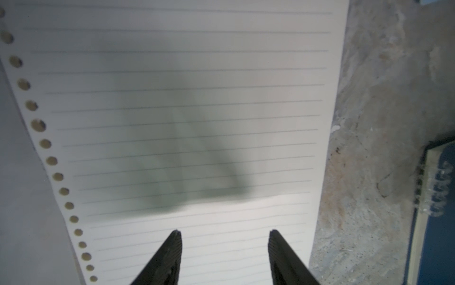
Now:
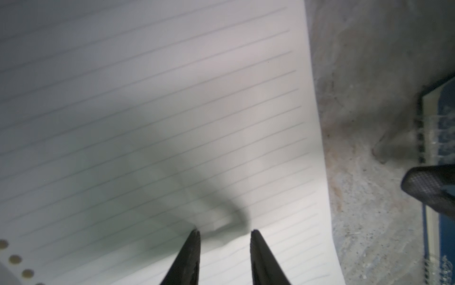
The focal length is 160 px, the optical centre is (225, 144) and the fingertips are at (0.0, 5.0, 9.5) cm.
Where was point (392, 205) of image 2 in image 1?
[384, 234]
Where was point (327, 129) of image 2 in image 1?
[344, 159]
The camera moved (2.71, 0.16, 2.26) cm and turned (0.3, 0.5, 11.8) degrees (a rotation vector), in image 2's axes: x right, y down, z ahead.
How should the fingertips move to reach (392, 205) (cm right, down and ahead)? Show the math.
Same point in image 1: (384, 234)
Lens distortion: small
Corrected for the turn = (384, 234) rotated by (-0.3, -0.5, -11.8) degrees = (397, 200)
Shift in x = 397 - 392 = 5 px, too small to triangulate
Depth by eye: about 13.0 cm
Right of the camera: about 13.7 cm
Down from the camera: about 4.7 cm
From the fingertips = (right, down, depth) - fingertips = (13.7, 4.7, 13.0) - (0.0, 5.0, 9.5) = (13.7, -0.3, 3.5) cm
Would closing now pinch that exact spot? no
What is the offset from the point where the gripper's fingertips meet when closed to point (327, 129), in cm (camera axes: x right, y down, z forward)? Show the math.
Same point in image 1: (344, 159)
Lens distortion: small, but non-square pixels can throw off triangulation
Depth by eye: about 10.3 cm
Right of the camera = (x - centre x) * depth / focal length = (327 - 225) * 10.3 / 160 = 6.6 cm
Down from the camera = (y - centre y) * depth / focal length = (129 - 144) * 10.3 / 160 = -1.0 cm
From the fingertips = (right, down, depth) - fingertips = (6.6, -1.0, 10.3) - (0.0, 5.0, 9.5) = (6.6, -6.0, 0.8) cm
Would closing now pinch that exact spot? no
